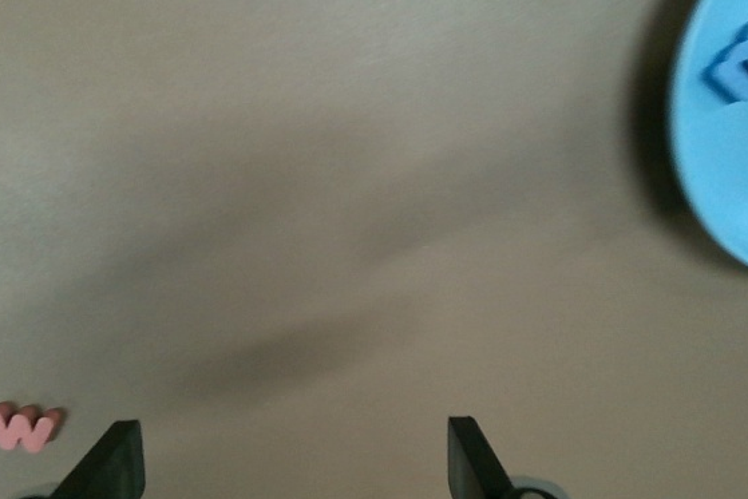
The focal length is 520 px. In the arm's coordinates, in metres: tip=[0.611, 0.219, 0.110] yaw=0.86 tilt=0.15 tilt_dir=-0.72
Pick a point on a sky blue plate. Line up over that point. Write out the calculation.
Sky blue plate: at (712, 101)
Going straight down, the gripper lands at: (307, 293)
Offset right in the picture ≈ 0.196 m
Offset up in the picture ≈ 0.096 m
Picture right, in the arm's axes = (cos(yaw), sin(yaw)) = (cos(0.86), sin(0.86)) = (0.652, 0.758)
Picture up, in the arm's axes = (-sin(yaw), cos(yaw)) = (-0.758, 0.652)
Move = offset right * picture right + offset up * picture up = 0.196 * (0.652, 0.758) + 0.096 * (-0.758, 0.652) = (0.055, 0.211) m
New position = tip + move = (0.611, 0.219) + (0.055, 0.211) = (0.666, 0.430) m
Length of the move = sqrt(0.055^2 + 0.211^2) = 0.218 m
Lined up before the move (within 0.02 m)? 0.218 >= 0.02, so no
